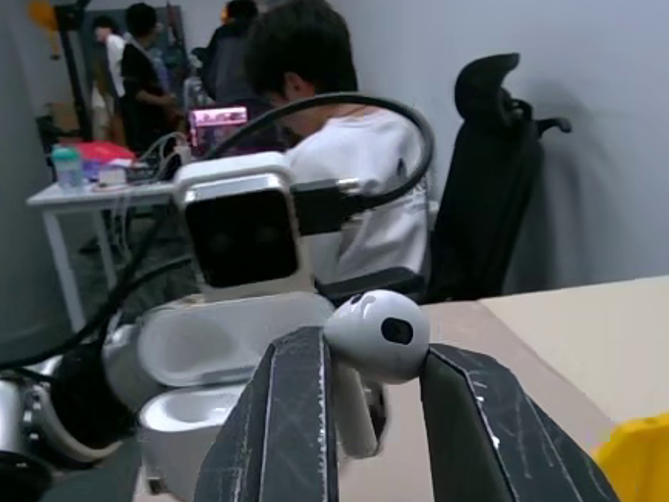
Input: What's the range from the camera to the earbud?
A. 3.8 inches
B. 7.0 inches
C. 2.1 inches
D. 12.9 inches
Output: A. 3.8 inches
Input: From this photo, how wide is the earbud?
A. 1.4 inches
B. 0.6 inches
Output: B. 0.6 inches
